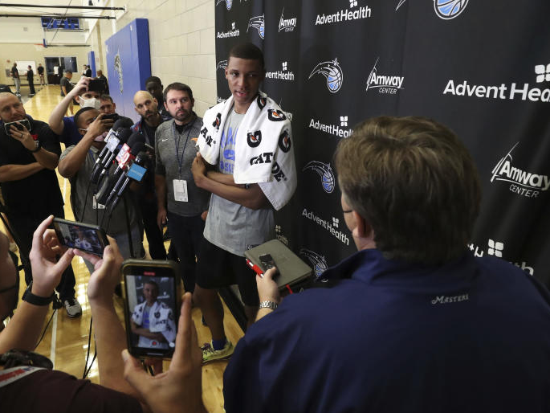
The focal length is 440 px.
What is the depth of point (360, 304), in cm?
89.0
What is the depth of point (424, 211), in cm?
85.9
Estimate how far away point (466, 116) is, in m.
1.382
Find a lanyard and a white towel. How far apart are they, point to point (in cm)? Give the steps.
Lanyard: pixel (177, 145), depth ≈ 244.1 cm
White towel: pixel (255, 147), depth ≈ 188.7 cm
Difference across the image ≈ 41.5 cm
Depth difference = 244.1 - 188.7 = 55.4 cm
Straight-line distance = sqrt(difference across the image^2 + depth difference^2) = sqrt(41.5^2 + 55.4^2) = 69.2 cm
